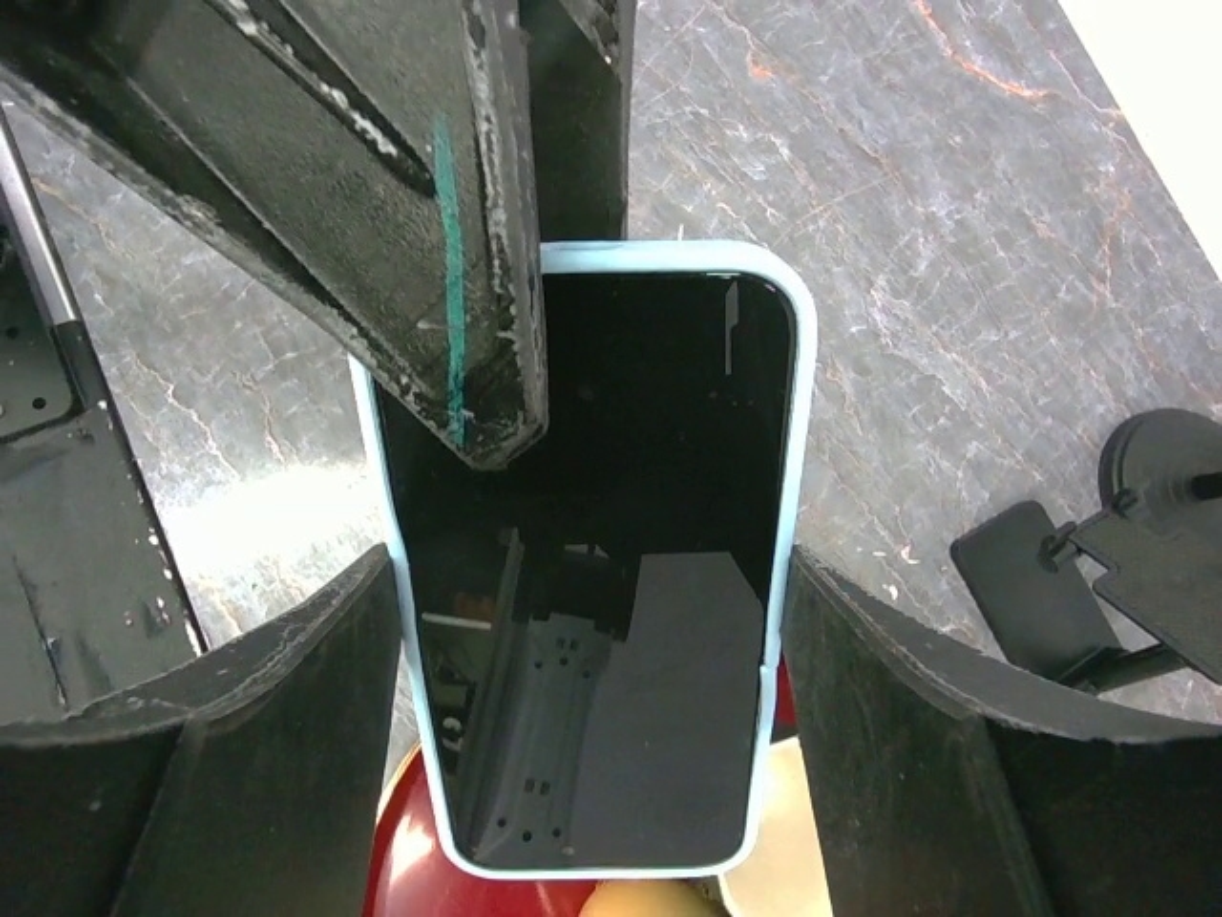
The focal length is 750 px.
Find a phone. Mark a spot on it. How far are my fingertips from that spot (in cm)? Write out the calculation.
Where the fingertips would meet: pixel (598, 564), depth ~ 14.9 cm
Phone: pixel (592, 587), depth ~ 14.1 cm
Ahead = object depth - fingertip depth = 14.1 - 14.9 = -0.8 cm
Right of the fingertips ~ -0.1 cm
Down from the fingertips ~ 0.3 cm
Total distance = sqrt(ahead**2 + right**2 + down**2) = sqrt((-0.8)**2 + (-0.1)**2 + 0.3**2) = 0.9 cm
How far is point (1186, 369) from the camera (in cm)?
51.4
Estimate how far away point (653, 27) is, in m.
0.490
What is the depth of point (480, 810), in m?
0.170
